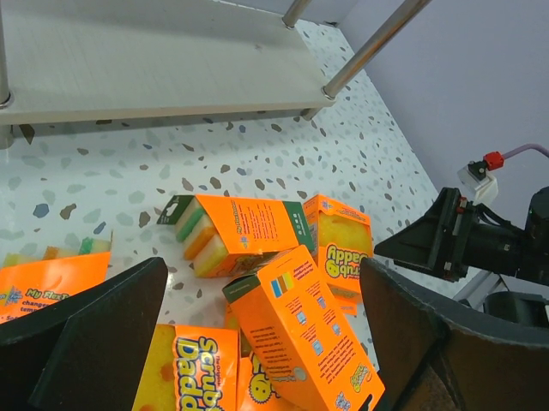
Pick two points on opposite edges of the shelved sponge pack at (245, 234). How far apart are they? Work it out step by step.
Real size ≈ 15.3 cm
Edges: (175, 237), (308, 232)
Size in the image = √((308 - 175)² + (237 - 232)²) = 133 px
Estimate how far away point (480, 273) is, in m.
0.724
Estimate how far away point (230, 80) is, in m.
0.456
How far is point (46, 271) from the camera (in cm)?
23.6
